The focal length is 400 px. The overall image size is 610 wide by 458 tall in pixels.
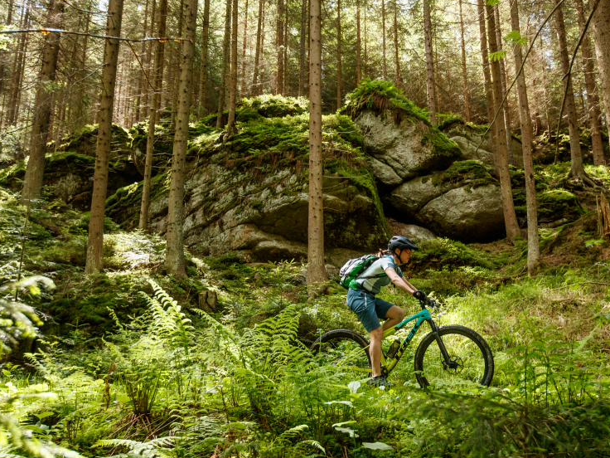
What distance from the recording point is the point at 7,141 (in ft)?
52.4

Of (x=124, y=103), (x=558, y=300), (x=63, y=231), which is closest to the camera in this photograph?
(x=558, y=300)

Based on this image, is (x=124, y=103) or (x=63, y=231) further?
(x=124, y=103)

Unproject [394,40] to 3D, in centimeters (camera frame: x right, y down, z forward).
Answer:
(553, -1152, 2373)

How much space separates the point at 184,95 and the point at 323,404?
1055cm

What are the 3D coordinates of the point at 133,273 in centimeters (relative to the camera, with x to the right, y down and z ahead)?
(-399, 104, 964)

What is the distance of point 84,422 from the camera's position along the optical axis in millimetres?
3127

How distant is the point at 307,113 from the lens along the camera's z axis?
1810cm

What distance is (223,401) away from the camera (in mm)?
3159

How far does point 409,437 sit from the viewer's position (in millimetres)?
2767

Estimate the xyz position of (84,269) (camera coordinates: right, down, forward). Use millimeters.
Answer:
(-5218, 957, 9928)

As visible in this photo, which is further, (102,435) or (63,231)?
(63,231)

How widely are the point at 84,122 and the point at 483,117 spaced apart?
940 inches

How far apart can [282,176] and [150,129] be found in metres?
6.01

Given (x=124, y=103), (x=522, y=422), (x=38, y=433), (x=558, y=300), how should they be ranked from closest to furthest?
(x=522, y=422) < (x=38, y=433) < (x=558, y=300) < (x=124, y=103)

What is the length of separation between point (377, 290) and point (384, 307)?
0.90ft

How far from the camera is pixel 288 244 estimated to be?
43.0ft

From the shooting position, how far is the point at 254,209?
43.5 feet

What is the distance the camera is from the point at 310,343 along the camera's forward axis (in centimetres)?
696

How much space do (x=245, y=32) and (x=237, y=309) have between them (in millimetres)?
25001

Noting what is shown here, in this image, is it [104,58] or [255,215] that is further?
[255,215]

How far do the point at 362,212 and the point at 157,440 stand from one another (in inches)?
429

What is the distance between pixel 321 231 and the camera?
10.4 m
